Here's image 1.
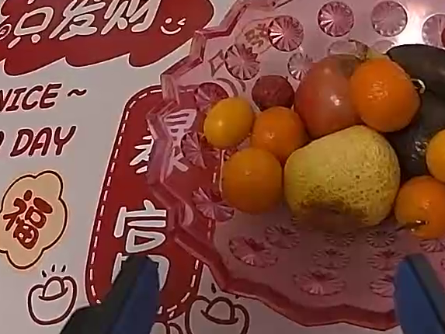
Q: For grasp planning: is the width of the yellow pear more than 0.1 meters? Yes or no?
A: No.
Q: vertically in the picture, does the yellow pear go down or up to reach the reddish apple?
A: Up.
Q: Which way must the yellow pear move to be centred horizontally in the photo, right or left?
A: Left.
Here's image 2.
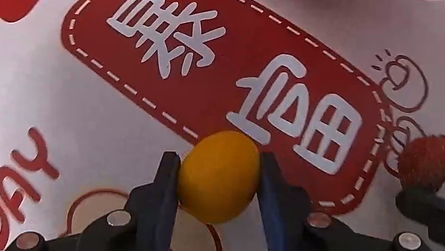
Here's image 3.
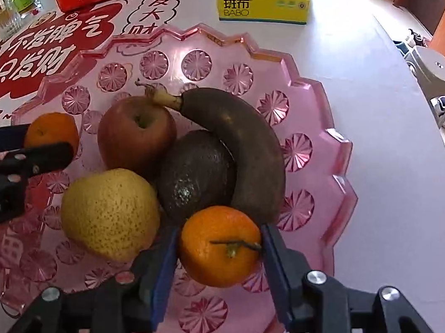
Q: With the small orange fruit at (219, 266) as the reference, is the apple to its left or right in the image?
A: Left.
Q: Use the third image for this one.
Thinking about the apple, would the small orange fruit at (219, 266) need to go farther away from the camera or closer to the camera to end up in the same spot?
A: Farther.
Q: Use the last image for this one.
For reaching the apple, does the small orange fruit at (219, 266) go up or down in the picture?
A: Up.
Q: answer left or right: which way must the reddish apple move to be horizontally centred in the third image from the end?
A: Left.
